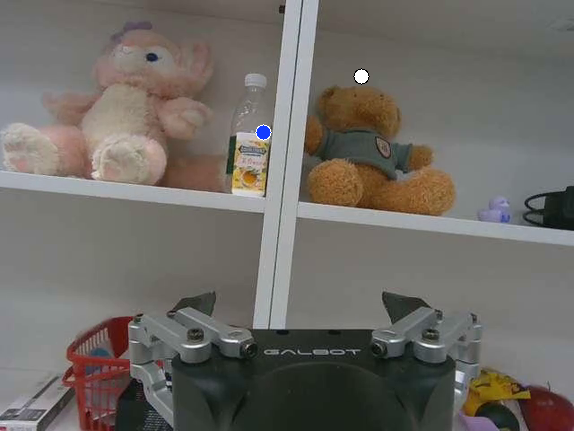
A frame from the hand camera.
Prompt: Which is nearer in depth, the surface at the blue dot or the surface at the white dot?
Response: surface at the blue dot

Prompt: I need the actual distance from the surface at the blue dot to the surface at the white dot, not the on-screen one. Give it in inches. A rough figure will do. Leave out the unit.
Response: 11

